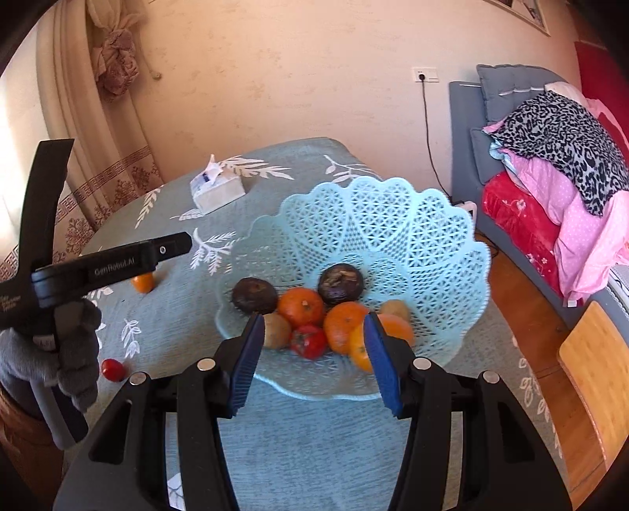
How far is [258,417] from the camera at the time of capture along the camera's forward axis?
14.7 cm

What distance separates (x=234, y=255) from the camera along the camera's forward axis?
0.714 ft

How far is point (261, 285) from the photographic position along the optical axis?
7.60 inches

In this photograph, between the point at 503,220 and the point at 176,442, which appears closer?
the point at 176,442

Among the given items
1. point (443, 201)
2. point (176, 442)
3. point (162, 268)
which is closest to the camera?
point (176, 442)

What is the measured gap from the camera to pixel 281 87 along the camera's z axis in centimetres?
94.4

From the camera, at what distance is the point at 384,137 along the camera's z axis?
116.9 centimetres

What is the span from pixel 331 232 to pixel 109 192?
961mm

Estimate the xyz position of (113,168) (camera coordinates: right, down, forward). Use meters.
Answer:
(-0.776, -0.350, 0.664)

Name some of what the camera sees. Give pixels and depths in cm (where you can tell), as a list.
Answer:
- wooden chair seat [594,366]
- small red tomato [113,370]
- pale blue lattice basket [397,220]: 23.4 cm

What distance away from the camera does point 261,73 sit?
0.881 m

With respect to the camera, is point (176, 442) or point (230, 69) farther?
point (230, 69)

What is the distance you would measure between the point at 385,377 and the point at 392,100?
4.496ft

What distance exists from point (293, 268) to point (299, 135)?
106.4cm

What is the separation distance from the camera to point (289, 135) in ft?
3.598

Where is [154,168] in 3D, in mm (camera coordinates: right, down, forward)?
(-810, -464, 993)

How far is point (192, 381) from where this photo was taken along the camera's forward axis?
6.5cm

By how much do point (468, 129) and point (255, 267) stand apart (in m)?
1.455
